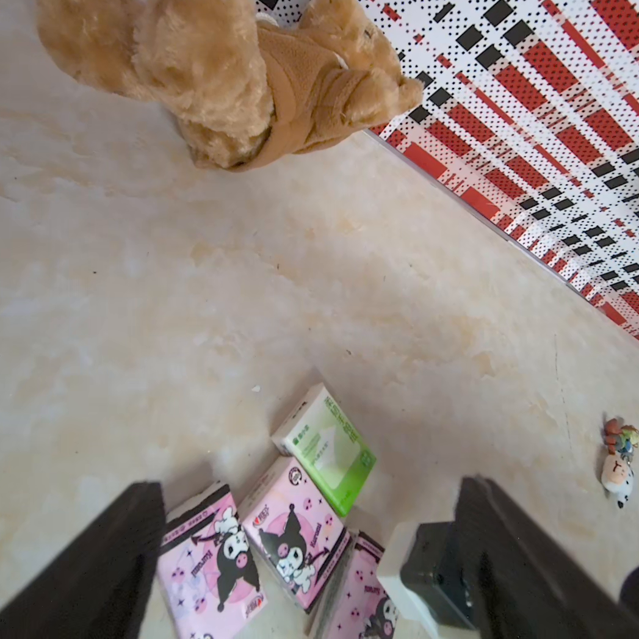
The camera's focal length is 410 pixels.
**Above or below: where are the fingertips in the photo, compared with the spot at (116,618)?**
above

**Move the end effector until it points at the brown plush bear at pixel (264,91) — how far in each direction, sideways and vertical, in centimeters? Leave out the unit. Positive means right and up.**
-2.9, +6.3

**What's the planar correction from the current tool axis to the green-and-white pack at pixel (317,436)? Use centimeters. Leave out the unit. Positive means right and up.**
+0.7, -15.7

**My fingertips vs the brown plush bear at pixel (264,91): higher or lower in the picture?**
lower

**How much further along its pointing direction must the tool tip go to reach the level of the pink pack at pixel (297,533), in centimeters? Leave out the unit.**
11.0

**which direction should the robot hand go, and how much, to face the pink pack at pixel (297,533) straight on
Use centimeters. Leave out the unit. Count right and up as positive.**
-0.7, -18.8

